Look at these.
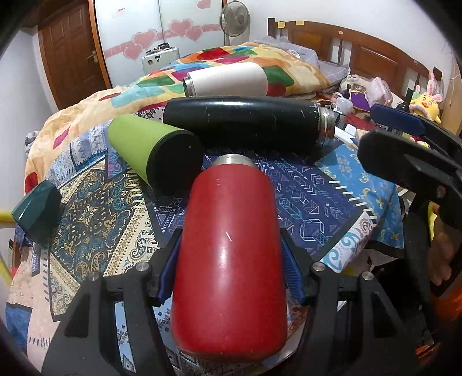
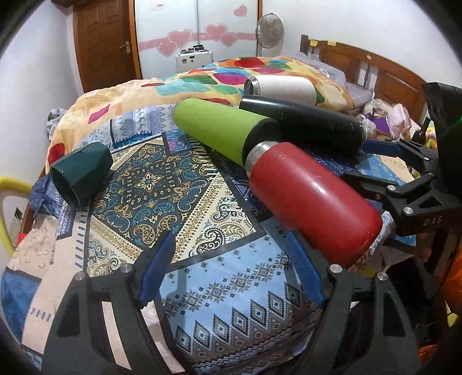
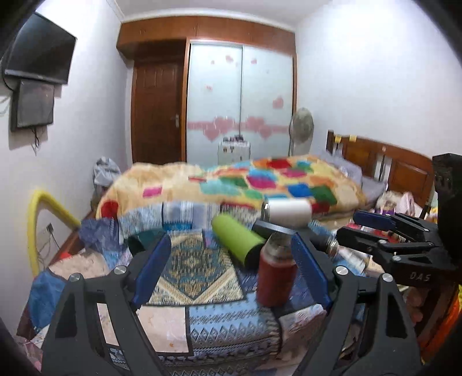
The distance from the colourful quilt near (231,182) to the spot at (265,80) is 189.5 cm.
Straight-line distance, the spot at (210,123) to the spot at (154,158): 118.1 cm.
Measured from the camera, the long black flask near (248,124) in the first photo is 18.3 cm away.
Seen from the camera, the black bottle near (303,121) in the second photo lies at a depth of 21.6 cm.
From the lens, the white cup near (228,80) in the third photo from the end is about 24.3 cm away.
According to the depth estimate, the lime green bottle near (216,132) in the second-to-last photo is 19.8 cm from the camera.
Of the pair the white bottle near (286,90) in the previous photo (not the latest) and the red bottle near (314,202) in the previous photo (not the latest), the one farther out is the white bottle.
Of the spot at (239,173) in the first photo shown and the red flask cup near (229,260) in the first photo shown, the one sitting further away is the spot at (239,173) in the first photo shown.
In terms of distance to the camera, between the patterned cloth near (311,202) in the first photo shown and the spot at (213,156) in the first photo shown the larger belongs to the spot at (213,156) in the first photo shown.
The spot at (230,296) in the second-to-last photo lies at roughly 11.2 cm from the camera.
